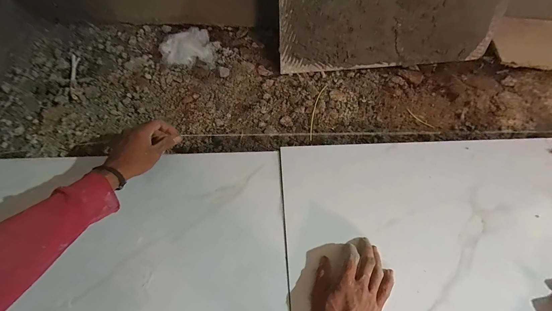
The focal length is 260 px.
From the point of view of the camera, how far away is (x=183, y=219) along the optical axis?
488mm

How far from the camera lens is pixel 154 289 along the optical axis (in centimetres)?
43.3

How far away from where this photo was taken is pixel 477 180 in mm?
528

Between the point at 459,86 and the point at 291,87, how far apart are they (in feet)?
1.459

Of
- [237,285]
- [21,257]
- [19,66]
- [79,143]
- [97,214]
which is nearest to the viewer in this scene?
[21,257]

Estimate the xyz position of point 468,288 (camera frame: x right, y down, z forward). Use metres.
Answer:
(0.318, 0.219, 0.432)

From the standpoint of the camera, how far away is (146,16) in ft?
2.789

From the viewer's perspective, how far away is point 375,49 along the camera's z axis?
2.335 ft

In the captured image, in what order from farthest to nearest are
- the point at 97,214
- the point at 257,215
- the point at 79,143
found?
1. the point at 79,143
2. the point at 257,215
3. the point at 97,214

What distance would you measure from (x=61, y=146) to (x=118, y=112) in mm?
146

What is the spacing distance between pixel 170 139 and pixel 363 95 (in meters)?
0.499

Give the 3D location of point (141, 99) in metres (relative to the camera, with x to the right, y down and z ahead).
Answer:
(-0.339, -0.141, 0.661)

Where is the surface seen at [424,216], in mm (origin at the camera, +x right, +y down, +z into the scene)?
(284, 117, 501)

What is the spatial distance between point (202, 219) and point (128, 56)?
0.516 metres

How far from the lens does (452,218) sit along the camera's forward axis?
0.490 metres

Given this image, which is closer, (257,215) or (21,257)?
(21,257)

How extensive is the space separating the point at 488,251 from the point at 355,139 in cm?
31.9

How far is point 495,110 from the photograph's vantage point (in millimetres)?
646

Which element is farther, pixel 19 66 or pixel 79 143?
pixel 19 66

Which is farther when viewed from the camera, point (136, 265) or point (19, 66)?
point (19, 66)

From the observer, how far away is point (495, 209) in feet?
1.631

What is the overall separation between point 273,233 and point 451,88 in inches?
23.92

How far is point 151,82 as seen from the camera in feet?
2.233
